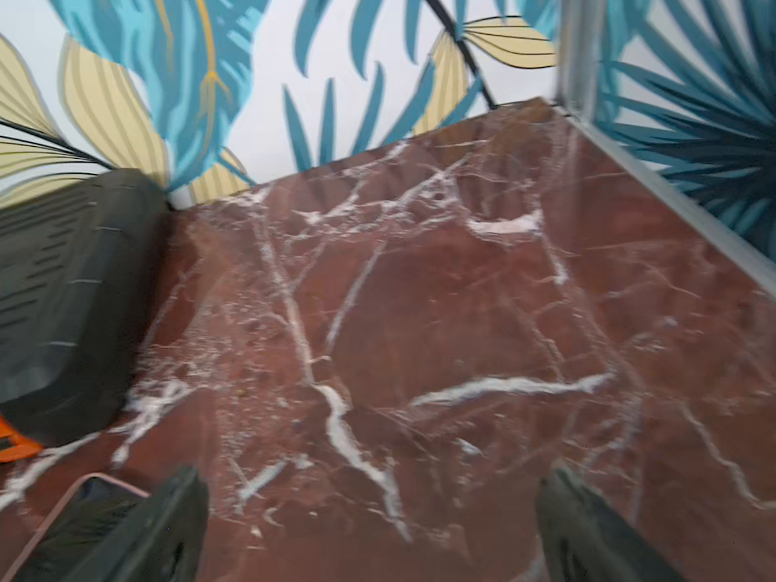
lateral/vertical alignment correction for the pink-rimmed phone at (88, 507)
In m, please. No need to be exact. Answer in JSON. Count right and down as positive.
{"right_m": -0.19, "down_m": 0.19}

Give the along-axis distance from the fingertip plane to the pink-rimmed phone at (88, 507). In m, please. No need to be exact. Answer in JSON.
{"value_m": 0.12}

